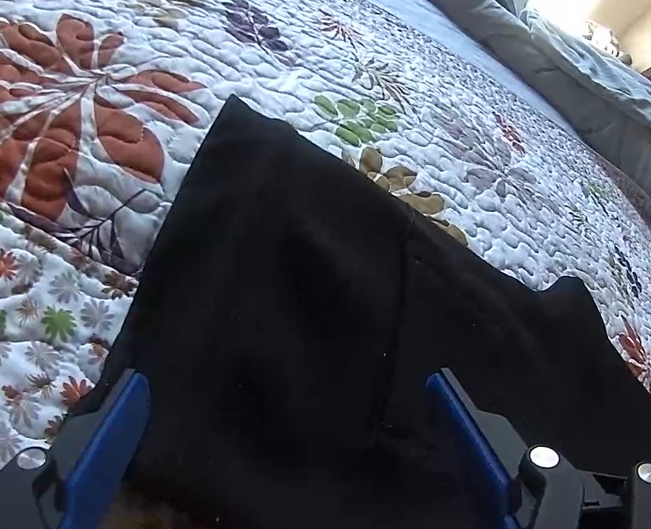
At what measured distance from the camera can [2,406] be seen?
102 mm

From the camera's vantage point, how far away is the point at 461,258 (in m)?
0.224

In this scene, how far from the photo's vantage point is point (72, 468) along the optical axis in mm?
63

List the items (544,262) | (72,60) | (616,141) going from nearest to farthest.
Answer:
(72,60), (544,262), (616,141)

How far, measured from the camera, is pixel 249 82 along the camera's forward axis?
267mm

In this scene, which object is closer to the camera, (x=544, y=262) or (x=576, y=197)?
(x=544, y=262)

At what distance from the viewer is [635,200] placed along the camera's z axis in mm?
779

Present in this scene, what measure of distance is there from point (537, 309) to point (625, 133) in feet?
2.770

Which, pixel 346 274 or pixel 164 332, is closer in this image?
pixel 164 332

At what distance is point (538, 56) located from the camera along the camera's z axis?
0.831 metres

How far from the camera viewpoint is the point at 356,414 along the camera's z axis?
0.141m

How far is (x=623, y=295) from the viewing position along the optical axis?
0.453m

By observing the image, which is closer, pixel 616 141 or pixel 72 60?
pixel 72 60

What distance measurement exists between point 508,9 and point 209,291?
1264 mm

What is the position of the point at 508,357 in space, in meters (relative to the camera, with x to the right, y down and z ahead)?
(0.104, 0.052, 0.214)

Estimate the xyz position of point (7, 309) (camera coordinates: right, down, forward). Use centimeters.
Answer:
(-11.8, 1.7, 12.1)

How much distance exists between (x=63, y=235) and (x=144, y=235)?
1.45 inches

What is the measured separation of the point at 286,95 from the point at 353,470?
25.1cm

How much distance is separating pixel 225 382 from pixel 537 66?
3.446ft

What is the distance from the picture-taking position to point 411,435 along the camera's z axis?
0.148 m

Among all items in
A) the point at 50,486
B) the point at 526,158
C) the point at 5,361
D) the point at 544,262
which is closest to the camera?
the point at 50,486

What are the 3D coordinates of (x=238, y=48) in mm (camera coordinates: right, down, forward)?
(-65, -169, 286)

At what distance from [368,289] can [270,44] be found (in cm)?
26.1
